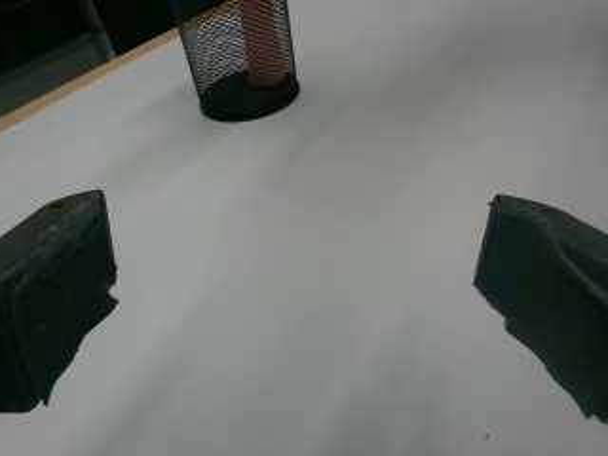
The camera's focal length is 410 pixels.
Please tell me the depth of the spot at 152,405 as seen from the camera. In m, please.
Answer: The estimated depth of the spot at 152,405 from the camera is 0.152 m.
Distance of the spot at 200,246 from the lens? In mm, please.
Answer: The range from the camera to the spot at 200,246 is 216 mm.
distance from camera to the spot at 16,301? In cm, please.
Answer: In camera coordinates, the spot at 16,301 has a depth of 6.1 cm.
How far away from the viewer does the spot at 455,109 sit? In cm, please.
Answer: The camera sees the spot at 455,109 at a depth of 28.8 cm.
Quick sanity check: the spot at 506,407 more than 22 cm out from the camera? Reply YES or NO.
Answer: NO.
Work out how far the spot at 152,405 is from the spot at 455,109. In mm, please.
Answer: A straight line from the spot at 152,405 to the spot at 455,109 would be 256 mm long.
